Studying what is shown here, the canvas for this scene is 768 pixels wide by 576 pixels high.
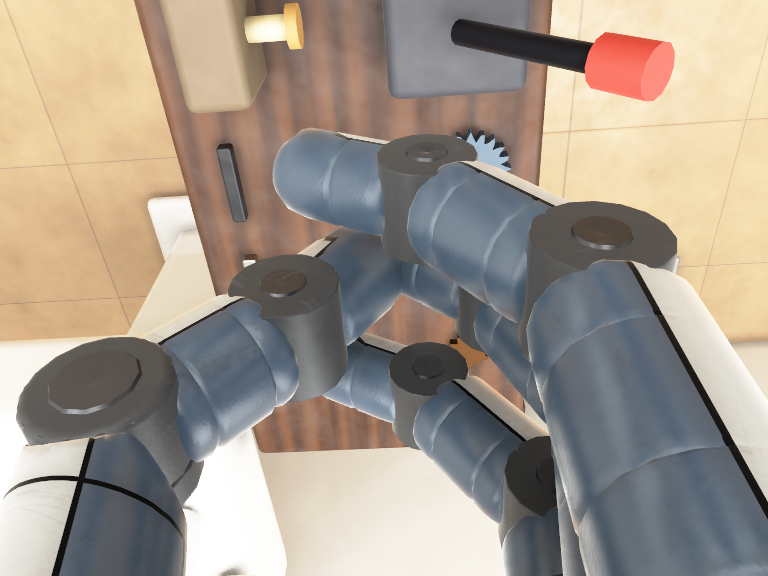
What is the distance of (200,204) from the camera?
2.384ft

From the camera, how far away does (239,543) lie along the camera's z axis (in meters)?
0.980

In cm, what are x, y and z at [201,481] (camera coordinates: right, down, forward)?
(-24.8, 26.3, 86.8)

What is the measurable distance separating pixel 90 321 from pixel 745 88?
1.865 metres

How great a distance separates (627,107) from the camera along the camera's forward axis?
152.2 cm

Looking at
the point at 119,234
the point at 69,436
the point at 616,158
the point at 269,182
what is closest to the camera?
the point at 69,436

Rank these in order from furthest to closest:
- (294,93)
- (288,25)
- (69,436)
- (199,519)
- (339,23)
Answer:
(199,519), (294,93), (339,23), (288,25), (69,436)

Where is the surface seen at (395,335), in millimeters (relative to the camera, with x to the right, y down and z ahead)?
(15, 62, 836)

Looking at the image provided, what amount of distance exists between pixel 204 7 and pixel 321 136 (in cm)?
46.8

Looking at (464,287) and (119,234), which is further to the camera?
(119,234)

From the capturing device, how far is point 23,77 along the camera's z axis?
1494mm

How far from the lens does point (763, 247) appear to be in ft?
5.721

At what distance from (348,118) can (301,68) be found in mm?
68

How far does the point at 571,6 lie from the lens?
1394mm

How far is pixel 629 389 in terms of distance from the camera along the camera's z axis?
0.057m

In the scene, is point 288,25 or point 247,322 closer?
point 247,322

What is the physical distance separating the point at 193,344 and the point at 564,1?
1.497 metres

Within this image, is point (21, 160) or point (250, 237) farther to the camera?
point (21, 160)

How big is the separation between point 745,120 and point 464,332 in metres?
1.706

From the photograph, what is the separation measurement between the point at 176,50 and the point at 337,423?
1.880 ft

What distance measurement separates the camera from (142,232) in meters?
1.734

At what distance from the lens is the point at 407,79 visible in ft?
1.782

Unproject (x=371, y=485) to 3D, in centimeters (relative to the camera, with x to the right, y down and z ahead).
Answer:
(-3.2, 49.8, 160.9)
